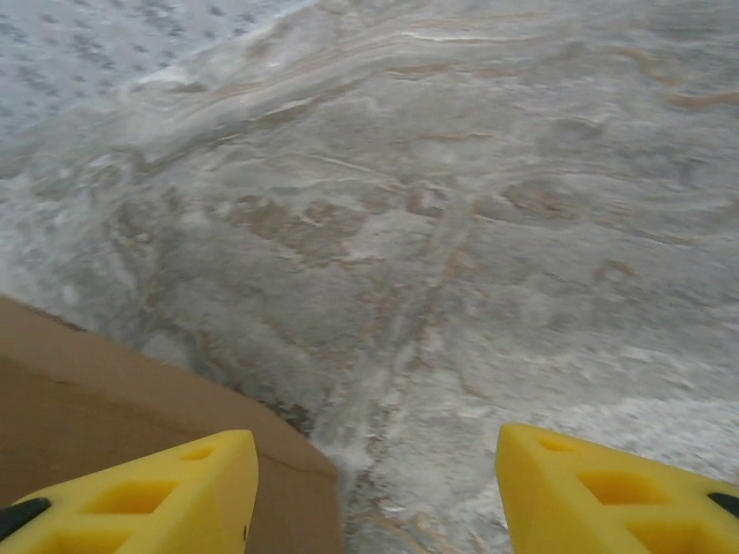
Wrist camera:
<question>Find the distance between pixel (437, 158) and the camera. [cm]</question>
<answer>26.5 centimetres</answer>
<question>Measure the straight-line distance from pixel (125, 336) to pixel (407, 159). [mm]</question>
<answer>252 millimetres</answer>
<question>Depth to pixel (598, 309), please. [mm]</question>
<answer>195 millimetres</answer>
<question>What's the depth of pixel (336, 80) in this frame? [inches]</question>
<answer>13.1 inches</answer>
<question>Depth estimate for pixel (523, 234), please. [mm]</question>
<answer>223 millimetres</answer>
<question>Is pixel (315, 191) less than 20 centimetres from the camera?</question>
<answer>nope</answer>
